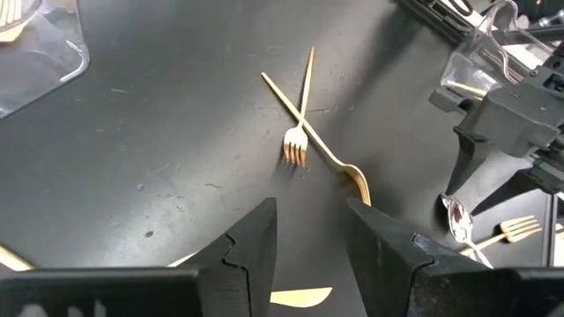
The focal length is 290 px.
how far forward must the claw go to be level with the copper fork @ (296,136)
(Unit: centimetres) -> About 22.4 cm.
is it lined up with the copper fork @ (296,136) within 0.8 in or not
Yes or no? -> no
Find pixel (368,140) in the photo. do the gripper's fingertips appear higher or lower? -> Lower.
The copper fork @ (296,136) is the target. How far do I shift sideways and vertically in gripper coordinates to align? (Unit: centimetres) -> 0.2 cm to the right, then 3.1 cm down.
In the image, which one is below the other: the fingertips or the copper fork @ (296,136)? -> The fingertips.
